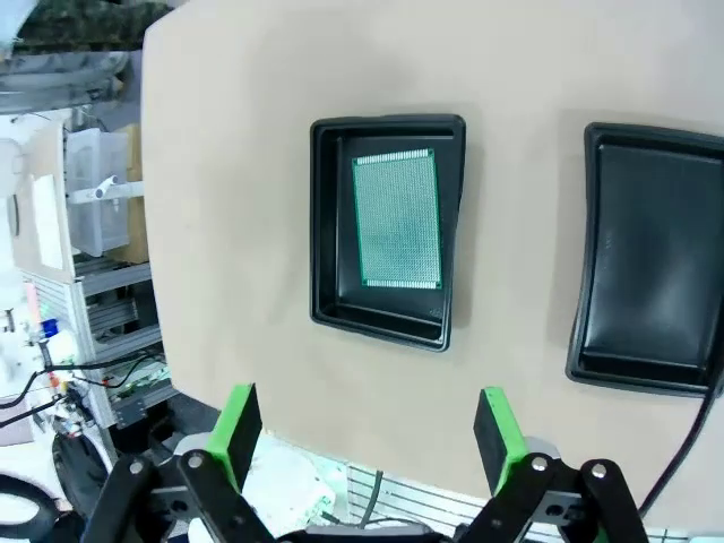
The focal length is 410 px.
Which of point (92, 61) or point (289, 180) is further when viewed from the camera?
point (92, 61)

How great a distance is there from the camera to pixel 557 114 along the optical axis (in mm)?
266

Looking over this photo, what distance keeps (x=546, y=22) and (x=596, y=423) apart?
1.103 ft

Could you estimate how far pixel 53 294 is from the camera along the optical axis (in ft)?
4.292

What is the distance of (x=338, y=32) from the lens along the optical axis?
33.8cm

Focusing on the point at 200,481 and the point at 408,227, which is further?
the point at 408,227

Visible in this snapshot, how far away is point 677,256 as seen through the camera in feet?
0.788

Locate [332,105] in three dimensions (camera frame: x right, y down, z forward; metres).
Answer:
(-0.028, -0.167, 0.360)

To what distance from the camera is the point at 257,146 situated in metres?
0.416

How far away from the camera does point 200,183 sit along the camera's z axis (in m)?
0.475

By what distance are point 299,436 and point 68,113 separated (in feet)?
9.843

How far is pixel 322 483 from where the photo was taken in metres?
0.663

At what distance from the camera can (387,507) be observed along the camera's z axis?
625 millimetres

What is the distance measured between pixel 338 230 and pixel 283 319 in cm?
13.2

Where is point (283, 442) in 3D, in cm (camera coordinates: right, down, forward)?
(-14.5, 29.9, 70.2)

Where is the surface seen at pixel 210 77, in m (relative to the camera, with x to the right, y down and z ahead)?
(-0.186, -0.252, 0.432)

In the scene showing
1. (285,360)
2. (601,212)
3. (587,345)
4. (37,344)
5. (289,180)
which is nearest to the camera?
(601,212)

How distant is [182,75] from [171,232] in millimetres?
221

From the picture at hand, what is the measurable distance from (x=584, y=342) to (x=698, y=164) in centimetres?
16.9

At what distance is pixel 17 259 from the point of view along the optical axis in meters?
1.601

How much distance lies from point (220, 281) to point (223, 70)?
262mm

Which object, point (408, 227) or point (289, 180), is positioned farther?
point (289, 180)

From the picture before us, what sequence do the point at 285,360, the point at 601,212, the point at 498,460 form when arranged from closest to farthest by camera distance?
the point at 498,460 → the point at 601,212 → the point at 285,360
